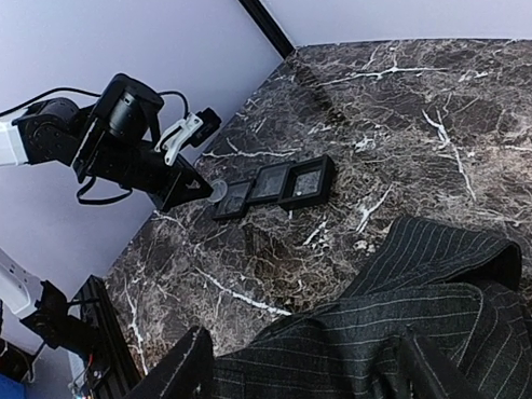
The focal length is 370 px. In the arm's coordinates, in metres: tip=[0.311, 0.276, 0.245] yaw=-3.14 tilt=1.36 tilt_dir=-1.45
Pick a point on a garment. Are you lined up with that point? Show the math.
Garment: at (436, 291)
Where the gripper would land if it went straight down: below the image
Gap right in the image: about 0.023 m
Gap up in the image: about 0.064 m
Image right, in the arm's axes = (cos(yaw), sin(yaw)) = (cos(-3.14), sin(-3.14)) = (-1.000, -0.002)
Image up, in the arm's axes = (-sin(yaw), cos(yaw)) = (0.002, -1.000)
Move = gap right * image right + gap up * image up = 0.023 * (-1.000, -0.002) + 0.064 * (0.002, -1.000) = (-0.023, -0.064) m
Target = tip + move = (0.311, 0.276) + (-0.023, -0.064) = (0.288, 0.212) m
Distance to move = sqrt((-0.023)^2 + (-0.064)^2) = 0.068 m
Lined up (within 0.02 m)? 0.068 >= 0.02, so no
